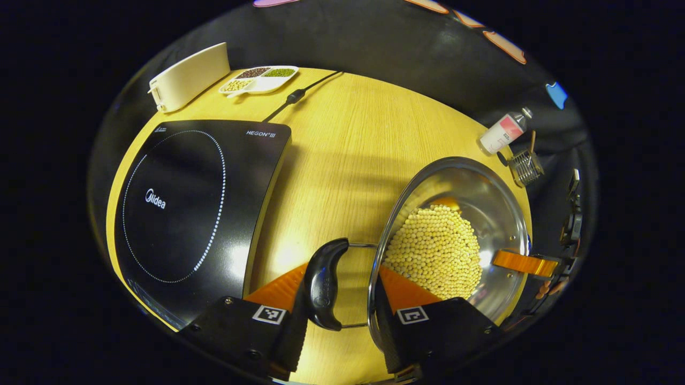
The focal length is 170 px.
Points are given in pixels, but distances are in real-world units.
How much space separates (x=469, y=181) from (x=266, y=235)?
0.246 meters

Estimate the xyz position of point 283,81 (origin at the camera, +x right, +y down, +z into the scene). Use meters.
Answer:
(-0.113, -0.249, 0.242)

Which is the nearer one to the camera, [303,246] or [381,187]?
[303,246]

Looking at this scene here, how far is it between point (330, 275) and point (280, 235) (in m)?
0.084

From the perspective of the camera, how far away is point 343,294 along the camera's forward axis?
0.155m

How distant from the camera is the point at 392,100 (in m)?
0.275

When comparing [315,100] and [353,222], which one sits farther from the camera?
[315,100]

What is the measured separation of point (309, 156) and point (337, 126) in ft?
0.237

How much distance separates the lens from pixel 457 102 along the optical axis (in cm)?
30.4

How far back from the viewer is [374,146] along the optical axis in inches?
8.78

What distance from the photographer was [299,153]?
7.94 inches

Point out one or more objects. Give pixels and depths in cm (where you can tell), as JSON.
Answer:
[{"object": "induction cooktop", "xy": [182, 208]}, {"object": "pot", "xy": [471, 214], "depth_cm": 19.7}, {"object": "yellow beans", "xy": [433, 253], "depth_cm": 17.8}, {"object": "black handle", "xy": [322, 283], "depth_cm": 10.1}, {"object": "wooden table", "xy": [342, 160], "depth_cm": 20.7}]

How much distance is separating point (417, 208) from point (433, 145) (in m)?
0.139

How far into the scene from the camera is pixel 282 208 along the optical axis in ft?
0.574

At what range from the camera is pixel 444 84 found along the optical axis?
26.4cm

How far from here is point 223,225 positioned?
115 mm

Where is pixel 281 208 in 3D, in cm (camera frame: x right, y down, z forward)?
(-6.7, 1.6, 17.5)
